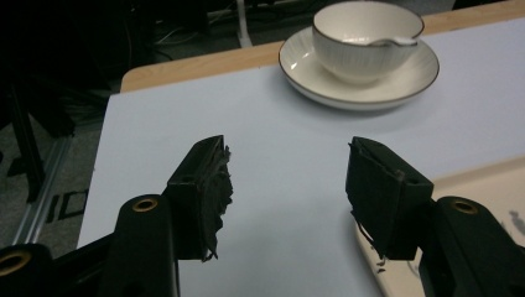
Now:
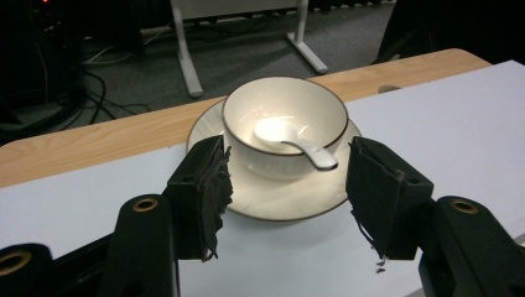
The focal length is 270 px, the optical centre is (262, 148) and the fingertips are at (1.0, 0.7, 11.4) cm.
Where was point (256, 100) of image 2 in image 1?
[338, 22]
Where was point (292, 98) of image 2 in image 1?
[370, 18]
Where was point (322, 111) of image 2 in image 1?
[398, 27]
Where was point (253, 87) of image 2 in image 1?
[335, 11]
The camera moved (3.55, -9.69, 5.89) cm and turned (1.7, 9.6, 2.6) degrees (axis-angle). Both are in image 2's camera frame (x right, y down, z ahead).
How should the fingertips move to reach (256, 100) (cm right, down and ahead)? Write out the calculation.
Same point in image 1: (338, 22)
Lens distortion: small
With the camera's turn undone = (338, 22) rotated by (-1.7, -9.6, -2.6) degrees = (285, 33)
Disparity in y = 33 − 100 = -67 px
Pixels from centre = 33 − 148 = -115 px
Depth = (focal length × move down − pixels from centre × move ahead) / disparity = (270 × (-9.69) − (-115) × 5.89) / (-67) = (-2616.3 − (-677.35)) / (-67) = -1938.95 / (-67) = 28.9 cm
Right of the camera = (x − centre x) × depth / focal length = (256 − 262) × 28.9 / 270 = -0.6 cm
Down from the camera = (y − centre y) × depth / focal length = (100 − 148) × 28.9 / 270 = -5.1 cm
Offset = (right, down, depth) − fingertips = (-0.6, -5.1, 28.9) − (1.0, 0.7, 11.4) = (-1.6, -5.8, 17.5) cm
Would closing now pinch that exact spot? no
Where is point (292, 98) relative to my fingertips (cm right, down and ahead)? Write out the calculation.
Same point in image 1: (370, 18)
Lens distortion: small
With the camera's turn undone = (370, 18) rotated by (-1.7, -9.6, -2.6) degrees = (314, 30)
Disparity in y = 30 − 98 = -68 px
Pixels from centre = 30 − 148 = -118 px
Depth = (focal length × move down − pixels from centre × move ahead) / disparity = (270 × (-9.69) − (-118) × 5.89) / (-68) = (-2616.3 − (-695.02)) / (-68) = -1921.28 / (-68) = 28.3 cm
Right of the camera = (x − centre x) × depth / focal length = (292 − 262) × 28.3 / 270 = 3.1 cm
Down from the camera = (y − centre y) × depth / focal length = (98 − 148) × 28.3 / 270 = -5.2 cm
Offset = (right, down, depth) − fingertips = (3.1, -5.2, 28.3) − (1.0, 0.7, 11.4) = (2.1, -5.9, 16.9) cm
Would closing now pinch that exact spot? no
